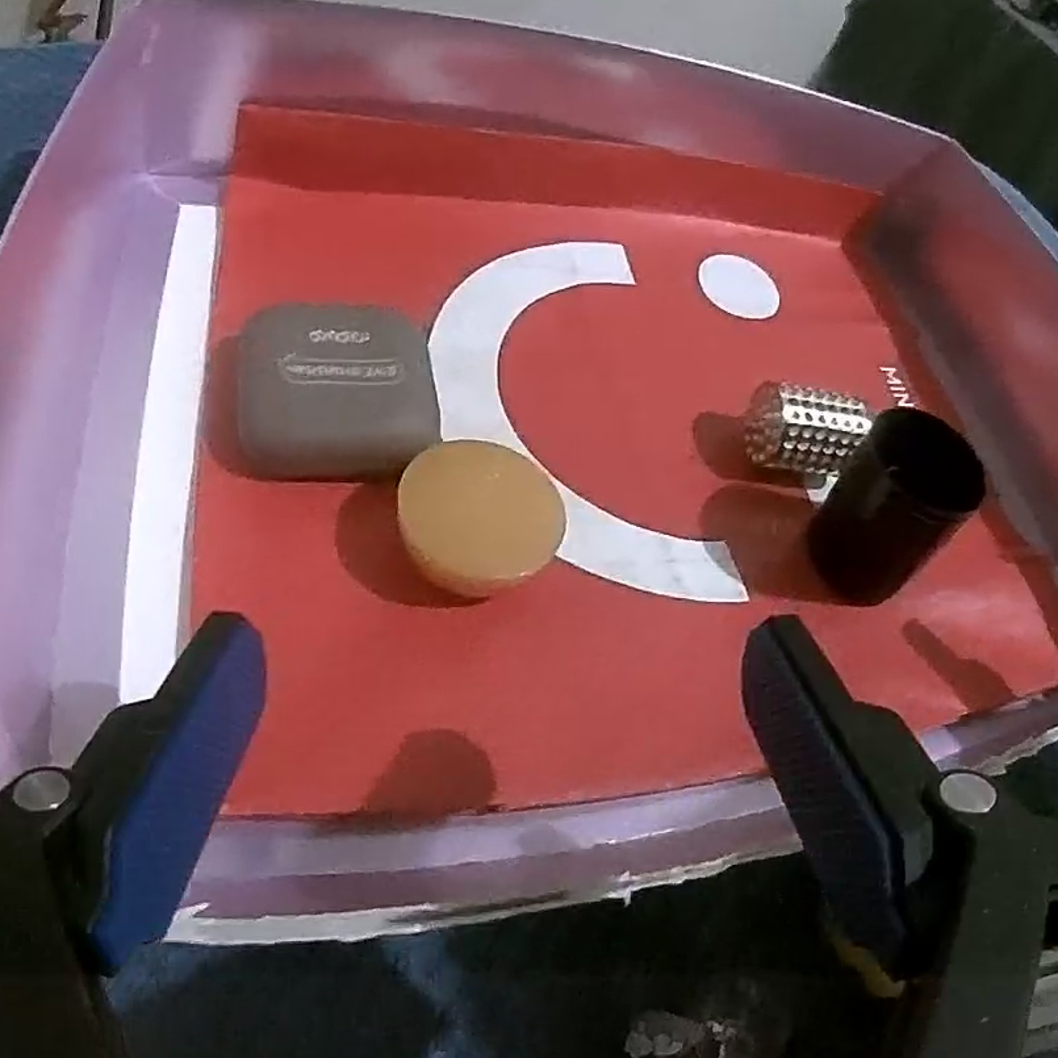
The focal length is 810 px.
[request] After rotating the image 180 degrees, does the orange round puck appear to the left of the studded silver cylinder at pixel (807, 427)?
[reply] no
[request] If this photo were printed mirror-reversed across a two-page spread, which page would the black cup be on, left or right?
[reply] left
[request] A horizontal scan of the image sees the black cup before the orange round puck. At which edge, left or right, does the scan finish?
[reply] left
[request] Starting from the centre of the picture, which direction leads toward the shallow box at pixel (8, 418), left or right?
[reply] left
